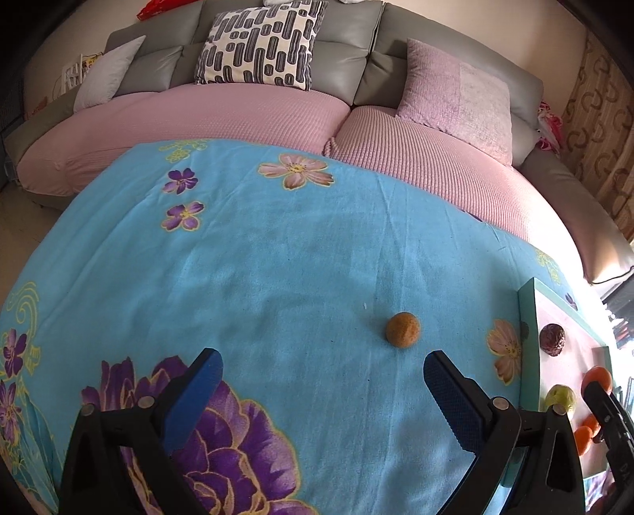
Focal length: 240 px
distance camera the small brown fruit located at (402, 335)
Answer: 6.2 inches
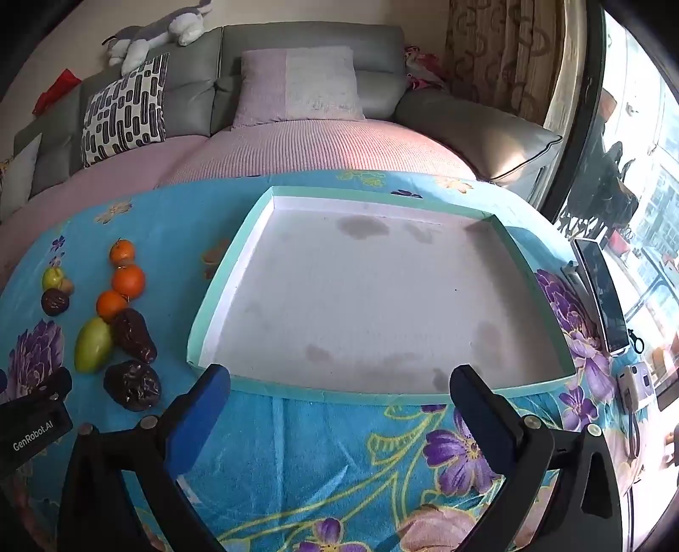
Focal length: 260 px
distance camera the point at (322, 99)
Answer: 33.6 inches
